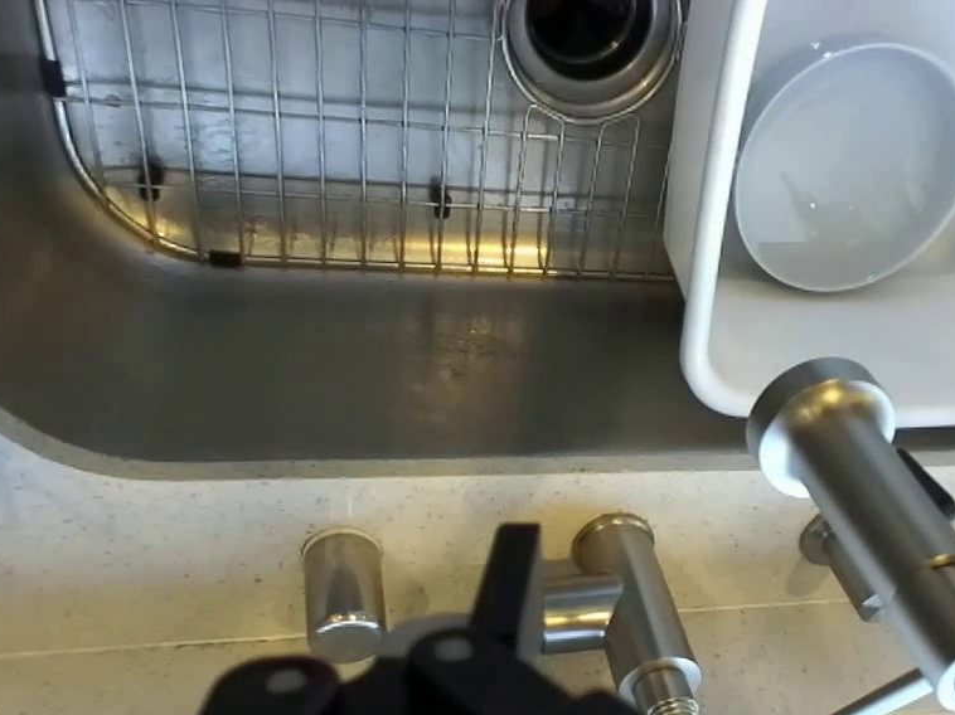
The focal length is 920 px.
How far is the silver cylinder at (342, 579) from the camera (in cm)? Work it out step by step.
Real size ~ 7.7 cm
Opposite edges: (339, 528), (349, 663)
Apparent size = sqrt((349 - 339)**2 + (663 - 528)**2) = 135 px
Distance from the camera = focal length * real size / apparent size = 920 * 7.7 / 135 = 52.5 cm
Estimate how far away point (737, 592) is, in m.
0.65
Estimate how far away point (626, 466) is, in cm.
56.3
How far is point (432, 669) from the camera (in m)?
0.11
